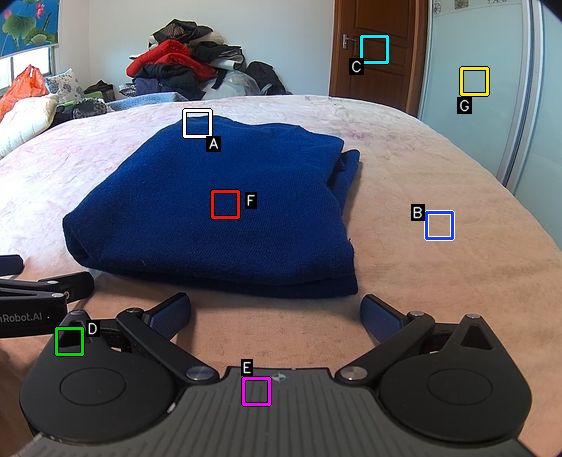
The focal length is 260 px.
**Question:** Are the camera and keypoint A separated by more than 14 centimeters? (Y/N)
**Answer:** Y

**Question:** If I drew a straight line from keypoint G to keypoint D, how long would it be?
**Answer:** 112.7 centimeters

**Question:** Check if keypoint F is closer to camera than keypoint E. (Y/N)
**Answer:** N

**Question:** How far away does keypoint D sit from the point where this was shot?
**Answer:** 6.1 centimeters

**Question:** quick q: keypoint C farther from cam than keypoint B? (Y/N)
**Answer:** Y

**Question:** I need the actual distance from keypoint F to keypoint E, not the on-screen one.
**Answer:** 12.7 centimeters

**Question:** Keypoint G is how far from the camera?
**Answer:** 62.6 centimeters

